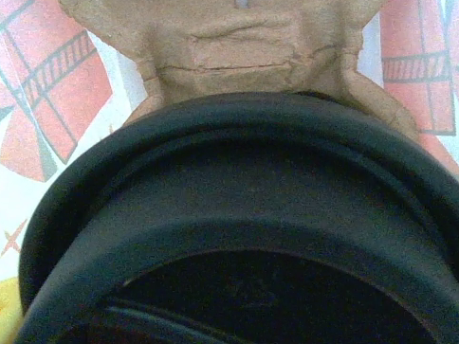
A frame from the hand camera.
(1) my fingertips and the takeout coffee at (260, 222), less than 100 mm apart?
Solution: yes
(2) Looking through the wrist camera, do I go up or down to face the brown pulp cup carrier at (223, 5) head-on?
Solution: up
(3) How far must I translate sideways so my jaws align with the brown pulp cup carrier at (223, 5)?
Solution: left: 10 mm
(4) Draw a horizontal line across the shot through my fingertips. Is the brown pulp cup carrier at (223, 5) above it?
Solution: yes
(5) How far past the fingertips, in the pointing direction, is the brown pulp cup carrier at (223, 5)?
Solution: about 66 mm
